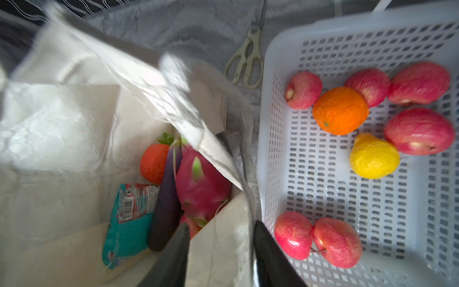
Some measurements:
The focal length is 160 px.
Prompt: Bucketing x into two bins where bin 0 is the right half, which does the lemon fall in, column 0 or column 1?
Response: Column 0.

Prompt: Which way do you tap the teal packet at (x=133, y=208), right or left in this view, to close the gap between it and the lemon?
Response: Right.

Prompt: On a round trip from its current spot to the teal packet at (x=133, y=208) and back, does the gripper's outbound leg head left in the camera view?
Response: Yes.

